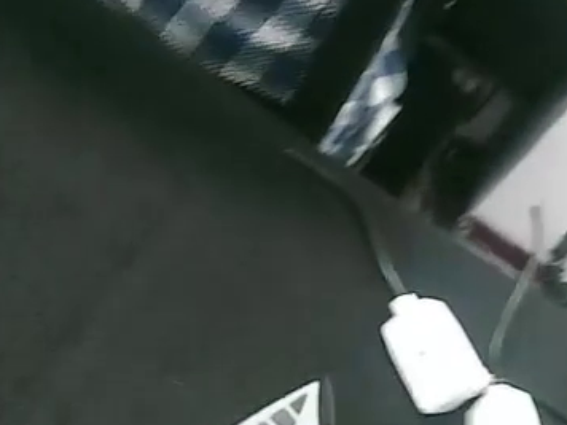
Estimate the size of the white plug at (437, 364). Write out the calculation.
Real size ~ 6.0 cm
Endpoints: (398, 296), (461, 404)
Size in pixels = sqrt((461 - 398)**2 + (404 - 296)**2) = 125 px
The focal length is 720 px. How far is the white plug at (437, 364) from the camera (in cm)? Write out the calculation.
Distance from the camera = focal length * real size / size in pixels = 720 * 6.0 / 125 = 34.6 cm
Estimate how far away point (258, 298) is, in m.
0.316
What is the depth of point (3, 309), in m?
0.248
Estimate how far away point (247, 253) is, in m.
0.329
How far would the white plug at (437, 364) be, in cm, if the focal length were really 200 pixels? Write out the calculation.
Distance from the camera = focal length * real size / size in pixels = 200 * 6.0 / 125 = 9.6 cm
